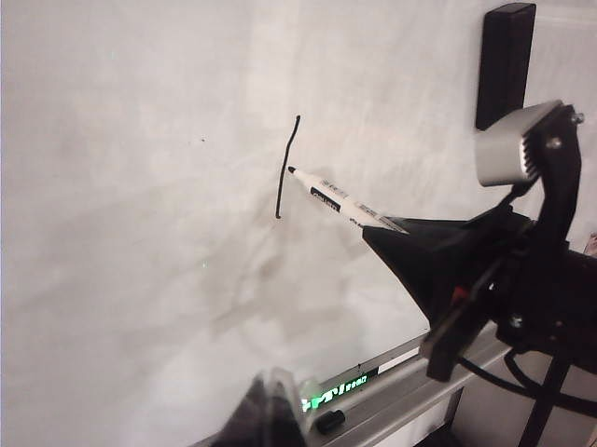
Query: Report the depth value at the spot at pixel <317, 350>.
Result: 465 millimetres.
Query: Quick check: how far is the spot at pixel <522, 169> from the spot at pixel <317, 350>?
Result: 328 millimetres.
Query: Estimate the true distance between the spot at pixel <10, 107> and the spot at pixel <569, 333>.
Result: 299 millimetres.
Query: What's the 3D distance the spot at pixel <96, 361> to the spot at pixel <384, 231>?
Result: 223 millimetres.
